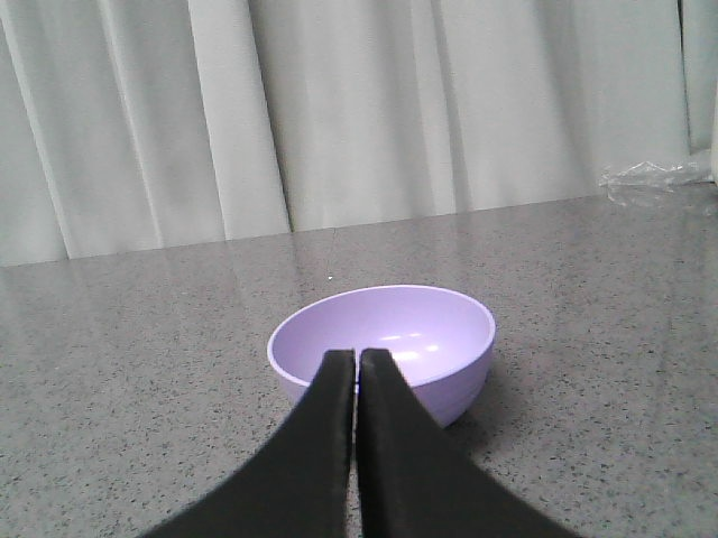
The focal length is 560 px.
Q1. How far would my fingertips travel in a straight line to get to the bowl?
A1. 0.256 m

